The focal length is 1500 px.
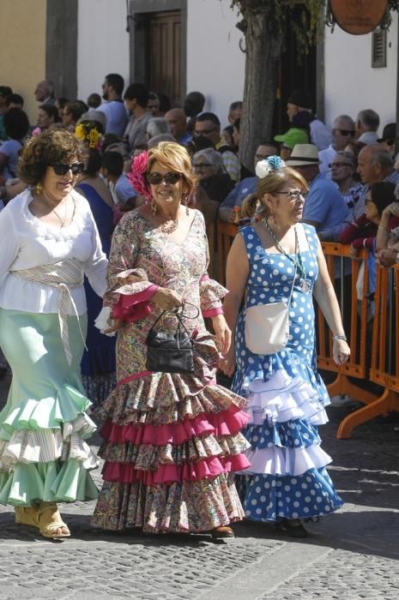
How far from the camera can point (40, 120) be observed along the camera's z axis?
64.3 feet

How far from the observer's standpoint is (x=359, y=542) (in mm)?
7086

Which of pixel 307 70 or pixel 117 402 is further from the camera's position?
pixel 307 70

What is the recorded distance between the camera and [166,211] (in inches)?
276

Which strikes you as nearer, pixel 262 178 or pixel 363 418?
pixel 262 178

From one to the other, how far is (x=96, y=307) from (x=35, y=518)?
290 cm

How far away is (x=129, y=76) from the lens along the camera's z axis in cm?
2130

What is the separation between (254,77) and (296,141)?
2.42ft

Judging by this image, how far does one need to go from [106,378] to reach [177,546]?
10.2 feet

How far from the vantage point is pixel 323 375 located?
37.9 ft

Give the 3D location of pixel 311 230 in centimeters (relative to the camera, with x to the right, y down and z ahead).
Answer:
(56, -35, 748)

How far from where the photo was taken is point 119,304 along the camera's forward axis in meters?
6.88

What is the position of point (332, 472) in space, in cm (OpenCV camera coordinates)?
(77, 100, 869)

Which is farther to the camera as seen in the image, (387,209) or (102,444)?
(387,209)

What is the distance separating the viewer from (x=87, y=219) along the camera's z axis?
286 inches

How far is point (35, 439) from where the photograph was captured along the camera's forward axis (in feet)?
22.8

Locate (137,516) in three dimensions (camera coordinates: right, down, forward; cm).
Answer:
(-29, 100, 691)

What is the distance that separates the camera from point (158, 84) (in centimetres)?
2116

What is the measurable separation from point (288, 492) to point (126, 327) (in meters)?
1.12

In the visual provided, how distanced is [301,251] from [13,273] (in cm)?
141

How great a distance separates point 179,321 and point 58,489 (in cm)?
96

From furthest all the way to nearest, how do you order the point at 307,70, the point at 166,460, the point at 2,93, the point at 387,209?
the point at 2,93, the point at 307,70, the point at 387,209, the point at 166,460

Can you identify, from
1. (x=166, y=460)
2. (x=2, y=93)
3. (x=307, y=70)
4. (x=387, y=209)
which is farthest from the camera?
(x=2, y=93)
